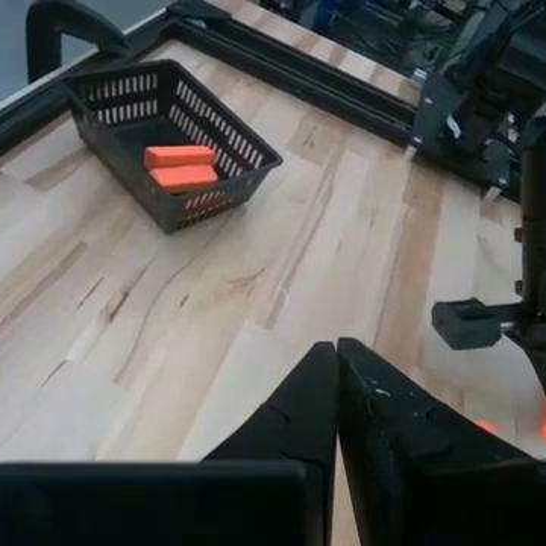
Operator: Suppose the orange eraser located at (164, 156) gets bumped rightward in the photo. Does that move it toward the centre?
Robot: Yes.
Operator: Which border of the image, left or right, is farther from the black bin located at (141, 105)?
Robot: Right.
